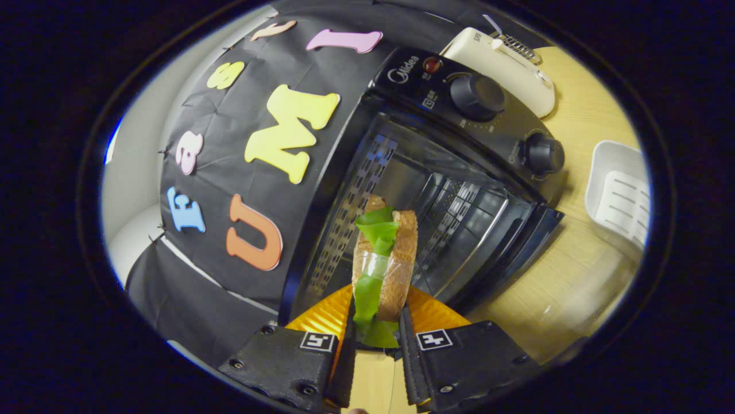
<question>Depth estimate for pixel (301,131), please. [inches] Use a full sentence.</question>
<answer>The distance between the lens and pixel (301,131) is 20.1 inches.</answer>
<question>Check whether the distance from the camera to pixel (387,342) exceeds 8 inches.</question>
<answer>no</answer>
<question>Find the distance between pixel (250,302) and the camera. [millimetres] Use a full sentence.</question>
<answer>Along the camera's viewing axis, pixel (250,302) is 588 millimetres out.</answer>
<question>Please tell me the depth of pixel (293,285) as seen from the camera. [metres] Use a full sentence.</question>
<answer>Along the camera's viewing axis, pixel (293,285) is 0.146 metres out.</answer>
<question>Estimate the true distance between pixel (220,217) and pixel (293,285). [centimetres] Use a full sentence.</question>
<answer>The direct distance between pixel (220,217) and pixel (293,285) works out to 70.0 centimetres.</answer>
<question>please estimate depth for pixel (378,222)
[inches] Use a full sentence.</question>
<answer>From the lens, pixel (378,222) is about 4.2 inches away.</answer>
